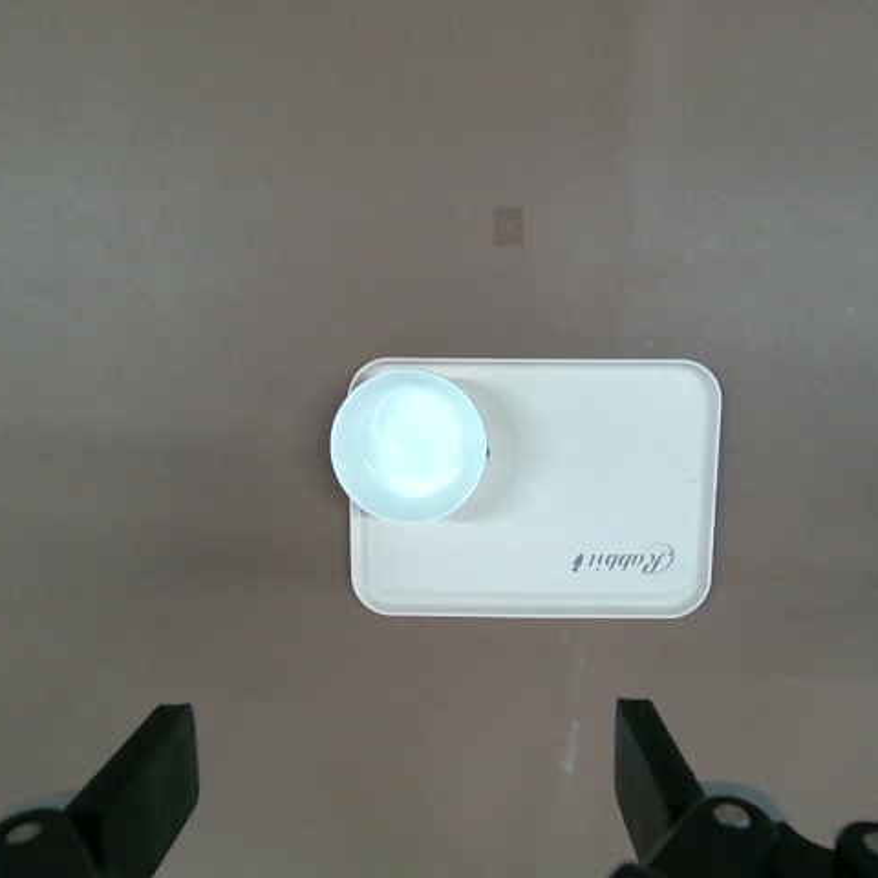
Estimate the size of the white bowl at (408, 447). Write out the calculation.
Real size ≈ 11.8 cm
Edges: (331, 446), (485, 446)
Apparent size = 485 - 331 = 154 px
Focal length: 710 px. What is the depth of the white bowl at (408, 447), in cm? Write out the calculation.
Distance from the camera = focal length · real size / apparent size = 710 · 11.8 / 154 = 54.4 cm
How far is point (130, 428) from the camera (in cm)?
59.8
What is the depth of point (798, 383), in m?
0.583
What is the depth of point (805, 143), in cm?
55.4
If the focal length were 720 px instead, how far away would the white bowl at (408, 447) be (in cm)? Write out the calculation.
Distance from the camera = focal length · real size / apparent size = 720 · 11.8 / 154 = 55.2 cm
